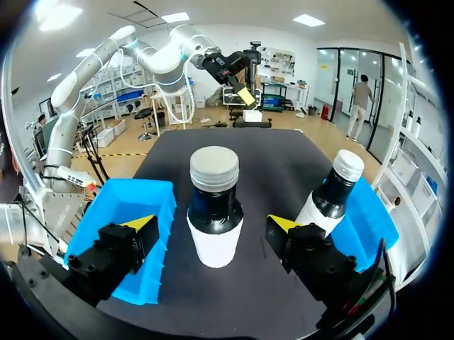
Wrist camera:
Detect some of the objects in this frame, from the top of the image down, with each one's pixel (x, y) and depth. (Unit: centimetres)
white storage box: [135, 80]; 320.3 cm
blue plastic bin: [135, 94]; 333.8 cm
white storage box: [200, 103]; 386.6 cm
black stool: [145, 114]; 222.8 cm
white storage box: [249, 115]; 239.6 cm
white storage box: [120, 127]; 263.5 cm
white storage box: [106, 137]; 218.8 cm
blue plastic bin: [118, 201]; 30.2 cm
black bottle: [325, 207]; 14.5 cm
black bottle: [215, 216]; 13.0 cm

